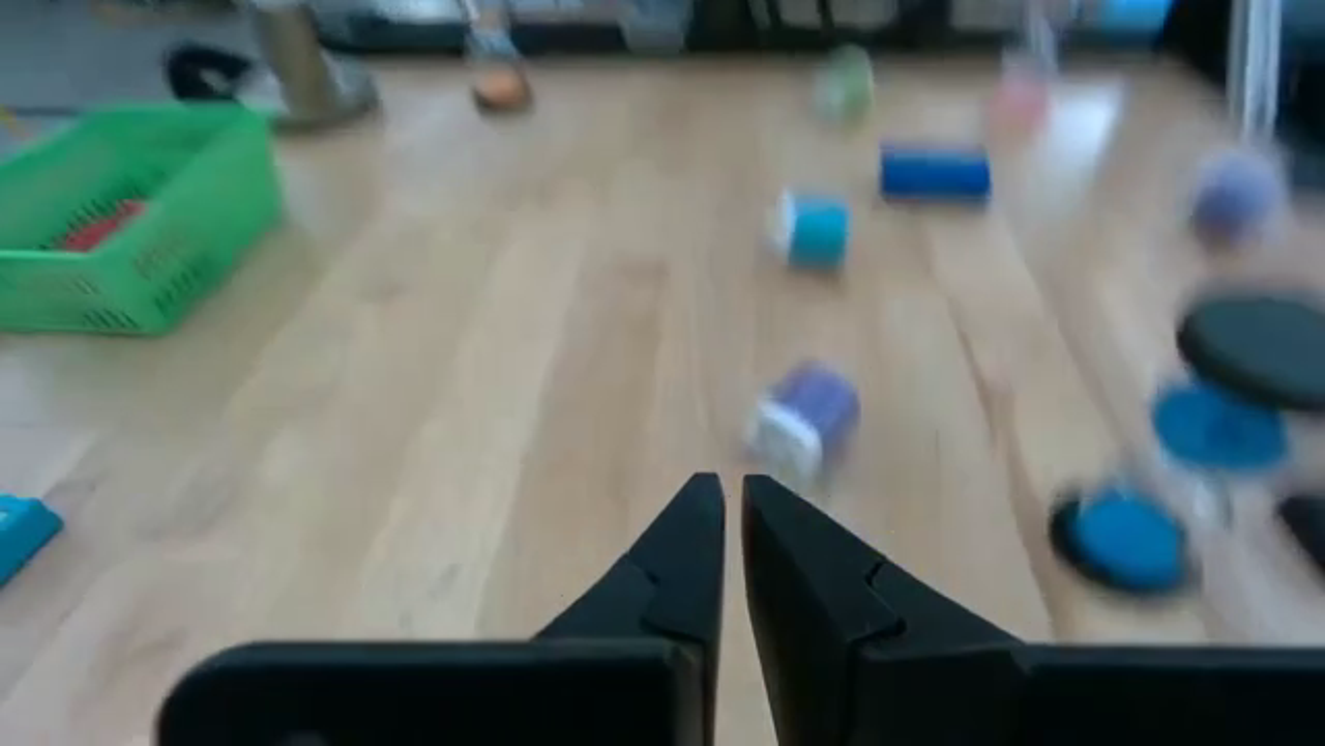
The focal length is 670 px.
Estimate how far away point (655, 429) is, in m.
0.28
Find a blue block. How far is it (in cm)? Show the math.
Position in the image: (922, 175)
Edges: (880, 173), (990, 176)
Size in pixels = √((990 - 880)² + (176 - 173)²) = 110 px
Physical size ≈ 6.0 cm
Distance from the camera = focal length × physical size / size in pixels = 670 × 6.0 / 110 = 36.5 cm
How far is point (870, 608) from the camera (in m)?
0.06
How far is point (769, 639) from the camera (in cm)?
8.9
